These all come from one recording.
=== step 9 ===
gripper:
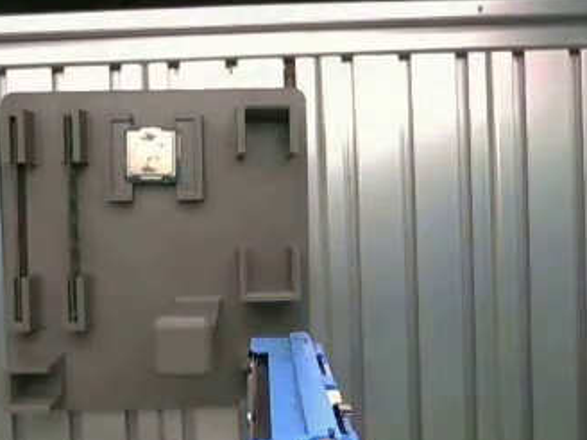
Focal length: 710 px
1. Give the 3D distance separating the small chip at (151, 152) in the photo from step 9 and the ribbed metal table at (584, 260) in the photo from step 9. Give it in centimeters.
About 31.0 centimetres.
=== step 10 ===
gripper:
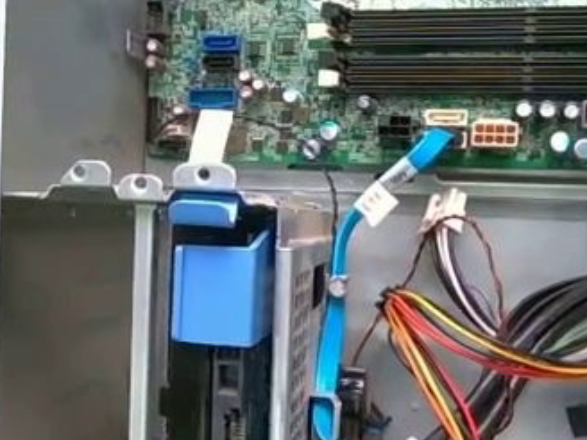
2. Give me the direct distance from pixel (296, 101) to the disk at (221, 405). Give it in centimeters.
I get 16.6 centimetres.
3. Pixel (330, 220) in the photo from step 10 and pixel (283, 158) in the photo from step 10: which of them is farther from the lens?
Pixel (283, 158) in the photo from step 10 is deeper.
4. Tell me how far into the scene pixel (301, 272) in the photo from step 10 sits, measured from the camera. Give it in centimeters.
Depth: 20.9 centimetres.
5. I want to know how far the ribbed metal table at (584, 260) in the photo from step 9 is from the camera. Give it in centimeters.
I'd say 50.7 centimetres.
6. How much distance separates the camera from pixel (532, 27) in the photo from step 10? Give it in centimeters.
Around 29.8 centimetres.
